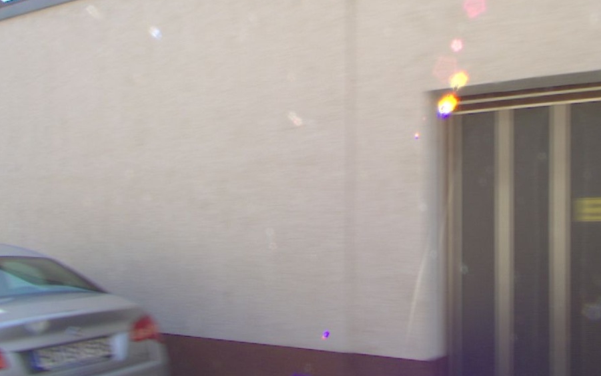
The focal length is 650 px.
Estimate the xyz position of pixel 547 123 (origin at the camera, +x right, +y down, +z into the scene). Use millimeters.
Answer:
(1689, -428, 4370)

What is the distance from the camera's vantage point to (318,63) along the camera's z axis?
17.2 feet

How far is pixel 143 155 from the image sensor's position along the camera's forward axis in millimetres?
6379

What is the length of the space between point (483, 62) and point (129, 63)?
3.58 metres

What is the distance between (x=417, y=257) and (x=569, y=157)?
4.06 ft

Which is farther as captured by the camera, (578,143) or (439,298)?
(439,298)

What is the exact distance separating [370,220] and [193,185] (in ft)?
6.06

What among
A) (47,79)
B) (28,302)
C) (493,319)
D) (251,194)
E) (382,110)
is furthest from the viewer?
(47,79)

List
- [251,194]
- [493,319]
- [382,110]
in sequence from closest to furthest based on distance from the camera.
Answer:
[493,319] < [382,110] < [251,194]

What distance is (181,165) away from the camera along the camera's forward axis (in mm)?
6078

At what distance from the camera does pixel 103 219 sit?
21.9ft

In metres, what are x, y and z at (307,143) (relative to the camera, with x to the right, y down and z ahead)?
(0.06, -0.33, 5.28)

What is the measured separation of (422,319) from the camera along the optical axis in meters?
4.59

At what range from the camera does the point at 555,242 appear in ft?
13.8

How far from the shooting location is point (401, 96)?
4825mm

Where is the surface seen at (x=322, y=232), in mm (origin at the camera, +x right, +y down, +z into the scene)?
(179, 332, 5121)

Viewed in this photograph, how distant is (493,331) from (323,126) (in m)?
1.99

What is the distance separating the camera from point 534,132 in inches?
175

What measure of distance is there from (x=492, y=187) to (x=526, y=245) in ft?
1.56

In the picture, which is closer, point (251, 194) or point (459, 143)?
point (459, 143)

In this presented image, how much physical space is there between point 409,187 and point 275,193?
4.00ft

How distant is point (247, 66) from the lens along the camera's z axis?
5.68 meters

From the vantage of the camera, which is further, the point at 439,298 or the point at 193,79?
the point at 193,79
